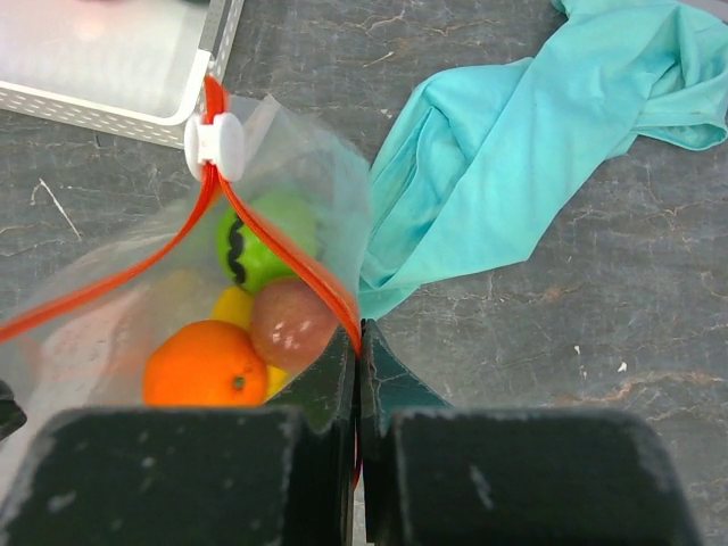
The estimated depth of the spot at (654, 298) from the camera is 42.6 centimeters.
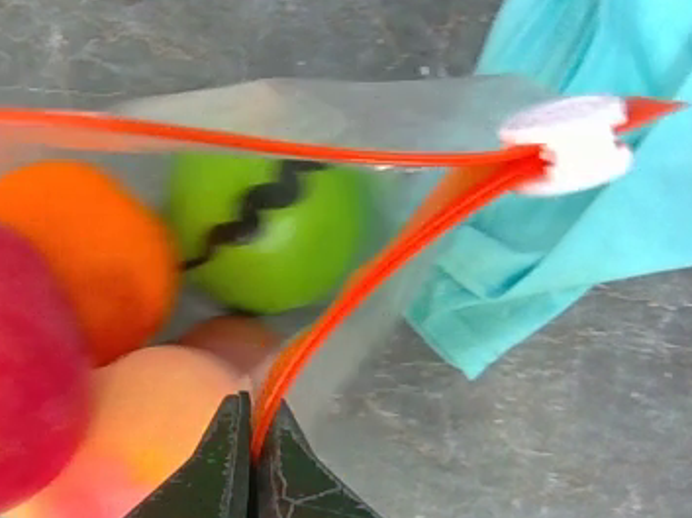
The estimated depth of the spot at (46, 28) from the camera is 36.3 centimeters.
